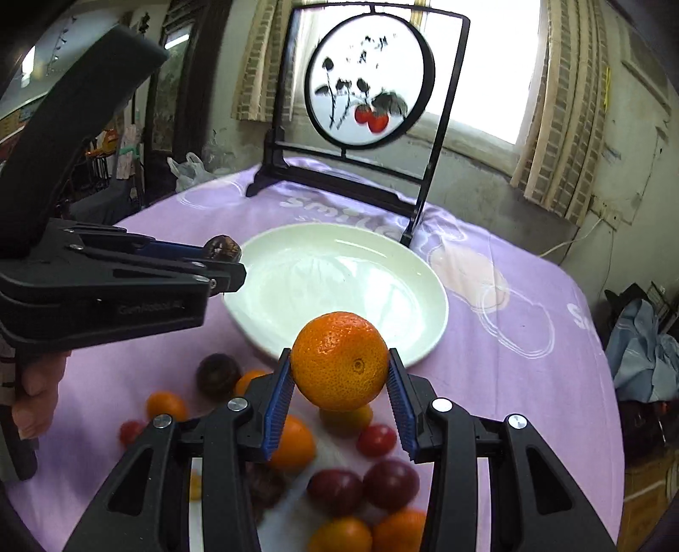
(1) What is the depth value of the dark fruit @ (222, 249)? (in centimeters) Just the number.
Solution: 15.0
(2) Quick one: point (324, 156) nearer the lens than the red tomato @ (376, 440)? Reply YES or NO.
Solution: NO.
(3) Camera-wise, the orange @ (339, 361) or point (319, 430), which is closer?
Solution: orange @ (339, 361)
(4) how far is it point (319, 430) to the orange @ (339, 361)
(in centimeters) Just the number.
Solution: 12.6
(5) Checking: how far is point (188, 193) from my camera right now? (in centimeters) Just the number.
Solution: 45.5
